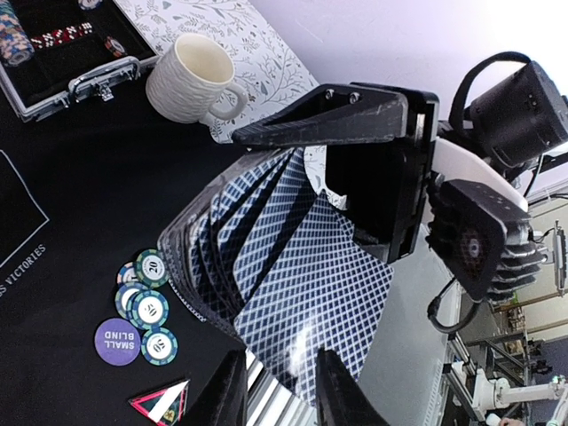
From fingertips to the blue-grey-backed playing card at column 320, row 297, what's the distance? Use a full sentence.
Measured at the fingertips, my distance to the blue-grey-backed playing card at column 320, row 297 is 30 millimeters.
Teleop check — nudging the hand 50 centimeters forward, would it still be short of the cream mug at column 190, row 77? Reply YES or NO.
NO.
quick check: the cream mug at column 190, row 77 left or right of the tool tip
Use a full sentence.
The cream mug at column 190, row 77 lies to the gripper's left.
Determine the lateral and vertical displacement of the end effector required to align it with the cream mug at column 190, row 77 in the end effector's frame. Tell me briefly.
Go 106 millimeters left and 88 millimeters up.
